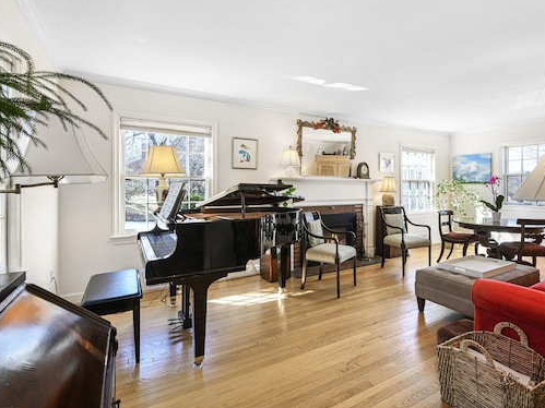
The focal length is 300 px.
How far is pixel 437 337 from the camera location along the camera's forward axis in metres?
2.12

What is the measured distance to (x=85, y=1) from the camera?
2.09m

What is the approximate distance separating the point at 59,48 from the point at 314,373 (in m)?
3.41

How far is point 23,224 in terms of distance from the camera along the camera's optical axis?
226 cm

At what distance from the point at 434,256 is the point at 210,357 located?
450 cm

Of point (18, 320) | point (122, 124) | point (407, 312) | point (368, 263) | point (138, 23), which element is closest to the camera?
point (18, 320)

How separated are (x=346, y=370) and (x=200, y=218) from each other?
170 centimetres

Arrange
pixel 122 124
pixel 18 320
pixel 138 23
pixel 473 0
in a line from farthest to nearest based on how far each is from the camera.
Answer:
pixel 122 124
pixel 138 23
pixel 473 0
pixel 18 320

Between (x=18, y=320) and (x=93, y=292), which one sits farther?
(x=93, y=292)

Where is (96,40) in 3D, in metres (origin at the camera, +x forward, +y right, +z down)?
(2.62, -1.48, -1.39)

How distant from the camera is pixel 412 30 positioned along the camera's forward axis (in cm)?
229

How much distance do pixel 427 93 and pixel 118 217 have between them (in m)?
4.15

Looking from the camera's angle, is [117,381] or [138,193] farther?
[138,193]

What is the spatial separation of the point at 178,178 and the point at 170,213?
1.60 metres

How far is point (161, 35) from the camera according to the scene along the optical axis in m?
2.50

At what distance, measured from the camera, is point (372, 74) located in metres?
3.20

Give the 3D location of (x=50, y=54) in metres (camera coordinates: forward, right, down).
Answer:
(2.84, -2.00, -1.37)

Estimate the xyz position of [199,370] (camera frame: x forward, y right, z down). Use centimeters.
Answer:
(208, -49, 114)

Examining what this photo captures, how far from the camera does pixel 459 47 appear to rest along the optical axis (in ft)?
8.38

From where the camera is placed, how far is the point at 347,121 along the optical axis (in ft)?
16.8

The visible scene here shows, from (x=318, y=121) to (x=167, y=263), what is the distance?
3.62 meters

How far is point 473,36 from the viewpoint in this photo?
2365mm

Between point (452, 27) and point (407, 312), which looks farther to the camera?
point (407, 312)
